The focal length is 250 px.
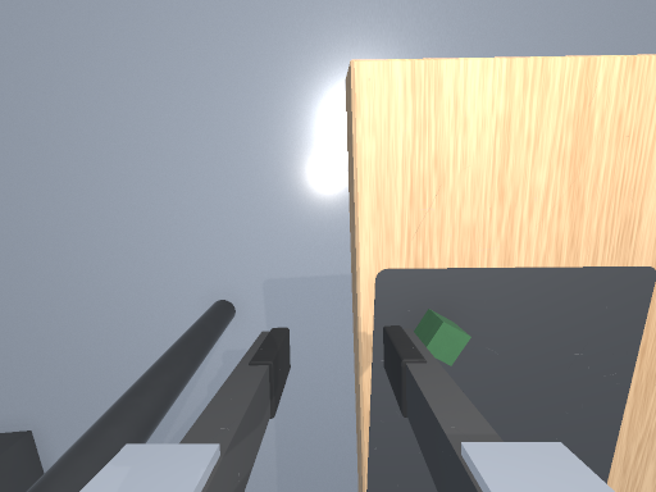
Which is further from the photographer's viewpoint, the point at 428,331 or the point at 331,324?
the point at 331,324

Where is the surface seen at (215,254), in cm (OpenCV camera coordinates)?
(-40.0, 3.0, 87.7)

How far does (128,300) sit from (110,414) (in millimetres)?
596

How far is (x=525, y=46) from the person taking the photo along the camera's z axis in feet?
2.70

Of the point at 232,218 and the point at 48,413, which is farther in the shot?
the point at 48,413

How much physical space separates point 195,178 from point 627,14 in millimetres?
1552

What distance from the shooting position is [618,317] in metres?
0.19

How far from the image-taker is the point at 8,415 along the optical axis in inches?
36.71

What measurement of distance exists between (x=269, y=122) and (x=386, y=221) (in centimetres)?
79.2

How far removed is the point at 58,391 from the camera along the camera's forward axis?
928 mm

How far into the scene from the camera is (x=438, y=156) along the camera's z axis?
0.532 ft

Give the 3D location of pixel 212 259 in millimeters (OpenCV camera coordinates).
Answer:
(-415, 48, 879)

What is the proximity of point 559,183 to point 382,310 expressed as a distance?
0.495ft

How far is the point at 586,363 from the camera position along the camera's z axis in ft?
0.64

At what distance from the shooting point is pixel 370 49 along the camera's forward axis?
2.610 feet

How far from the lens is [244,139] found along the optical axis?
81.8 cm

